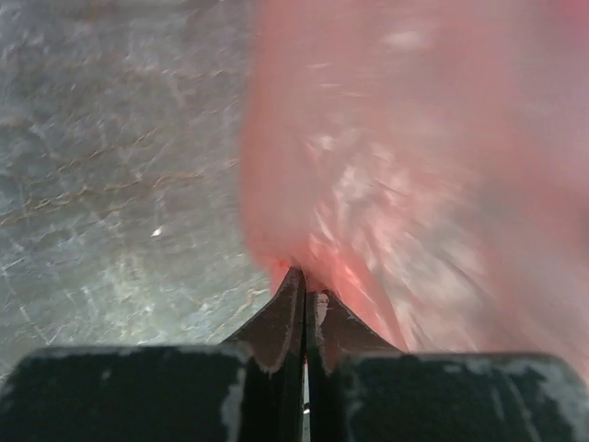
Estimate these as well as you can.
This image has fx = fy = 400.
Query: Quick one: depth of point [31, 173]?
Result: roughly 0.180m
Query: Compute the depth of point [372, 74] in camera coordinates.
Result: roughly 0.287m
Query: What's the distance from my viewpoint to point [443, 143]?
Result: roughly 0.301m
